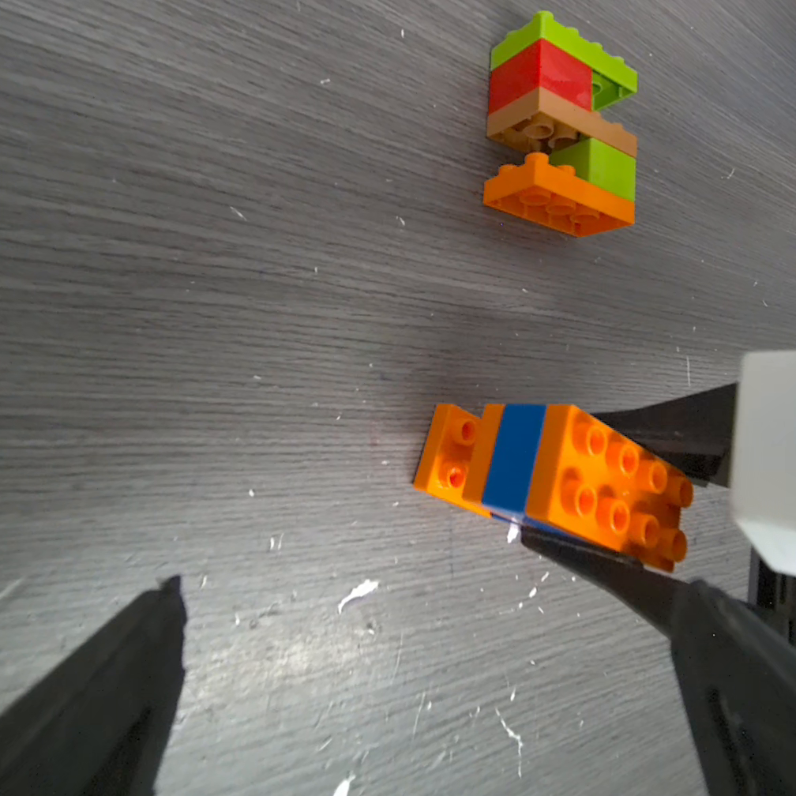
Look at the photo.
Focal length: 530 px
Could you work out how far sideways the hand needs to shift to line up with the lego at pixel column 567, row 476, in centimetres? Just about 4.1 centimetres right.
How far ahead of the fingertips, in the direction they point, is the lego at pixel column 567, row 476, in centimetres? 5.2 centimetres more.
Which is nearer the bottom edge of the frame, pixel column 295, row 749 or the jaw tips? Pixel column 295, row 749 is closer to the bottom edge than the jaw tips.
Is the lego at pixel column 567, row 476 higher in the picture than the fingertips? Yes.
